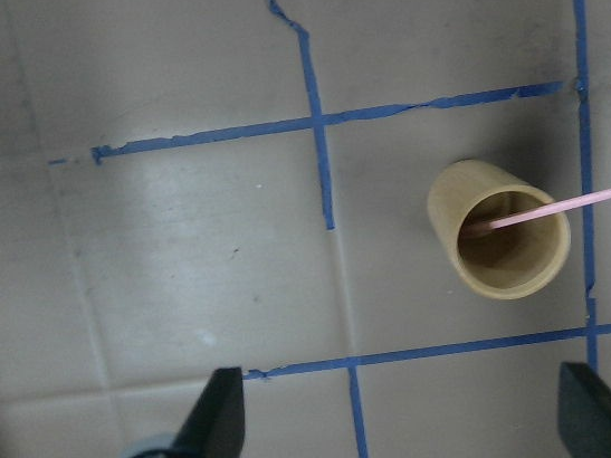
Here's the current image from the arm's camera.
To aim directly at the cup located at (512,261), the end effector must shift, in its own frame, down.
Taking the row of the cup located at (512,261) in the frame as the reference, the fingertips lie below it.
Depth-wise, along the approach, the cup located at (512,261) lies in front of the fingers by 0.247 metres.
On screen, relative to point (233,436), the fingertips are higher.
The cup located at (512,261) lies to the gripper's right.
